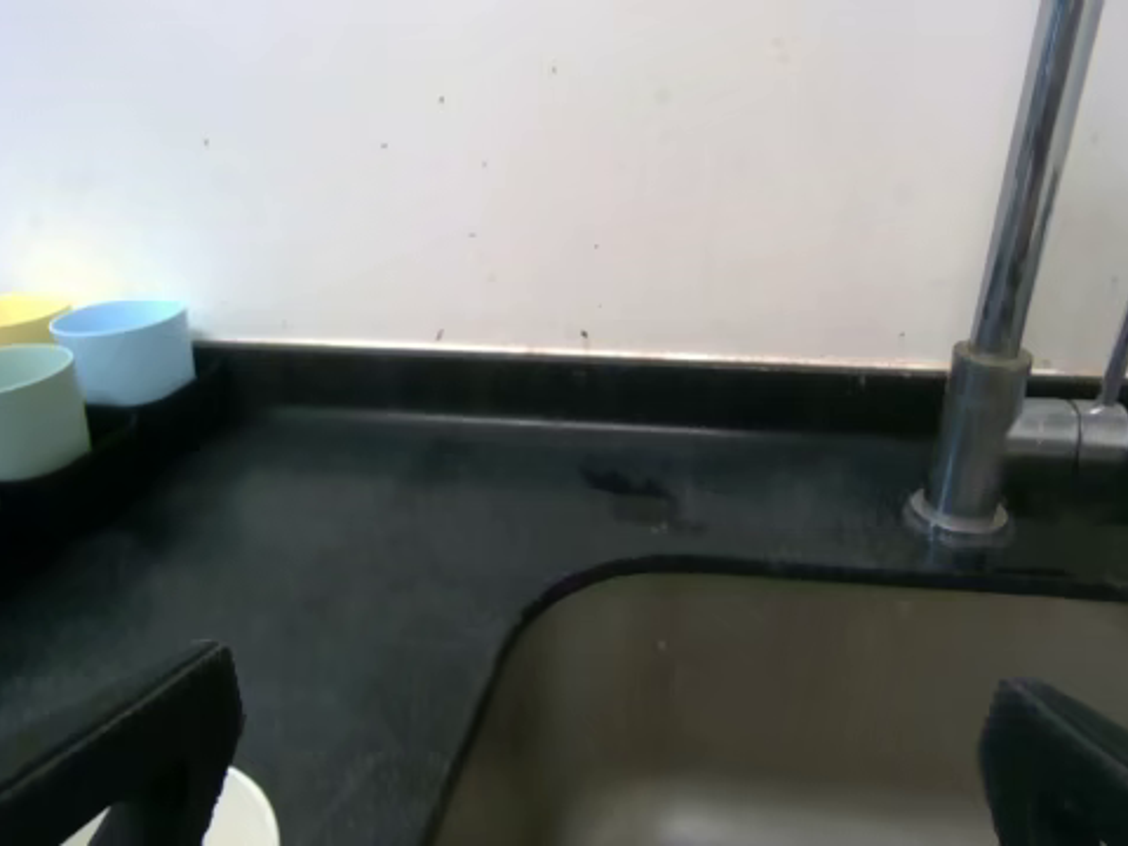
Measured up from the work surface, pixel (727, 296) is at 8.8 cm.
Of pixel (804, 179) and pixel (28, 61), pixel (28, 61) is higher.
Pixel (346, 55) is 22.8 cm above the work surface.
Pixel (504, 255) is 11.1 cm above the work surface.
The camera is 24.3 cm above the work surface.
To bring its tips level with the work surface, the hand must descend 16.7 cm.
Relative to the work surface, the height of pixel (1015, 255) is 14.5 cm.
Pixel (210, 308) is 7.0 cm above the work surface.
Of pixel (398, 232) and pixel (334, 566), pixel (334, 566) is lower.
